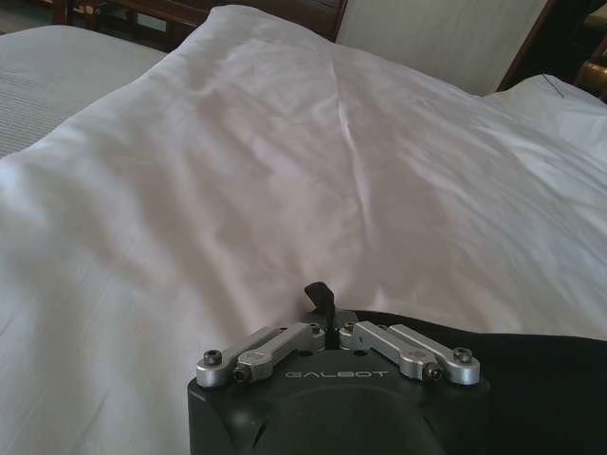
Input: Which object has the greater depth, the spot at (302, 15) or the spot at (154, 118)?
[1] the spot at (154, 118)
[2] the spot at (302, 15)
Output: 2
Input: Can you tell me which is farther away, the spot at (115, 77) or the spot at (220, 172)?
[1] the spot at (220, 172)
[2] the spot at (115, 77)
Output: 2
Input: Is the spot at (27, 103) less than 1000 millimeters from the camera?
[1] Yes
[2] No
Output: 1
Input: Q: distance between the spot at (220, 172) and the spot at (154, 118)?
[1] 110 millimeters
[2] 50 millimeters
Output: 1
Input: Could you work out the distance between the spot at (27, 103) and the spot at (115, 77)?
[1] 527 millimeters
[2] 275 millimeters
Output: 2
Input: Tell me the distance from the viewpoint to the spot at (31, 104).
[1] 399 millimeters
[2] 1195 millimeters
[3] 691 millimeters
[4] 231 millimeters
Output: 3
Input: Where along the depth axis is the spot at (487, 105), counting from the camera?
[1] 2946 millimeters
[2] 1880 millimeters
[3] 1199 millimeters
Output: 3
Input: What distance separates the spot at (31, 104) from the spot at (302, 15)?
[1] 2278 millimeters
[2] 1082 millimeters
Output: 1
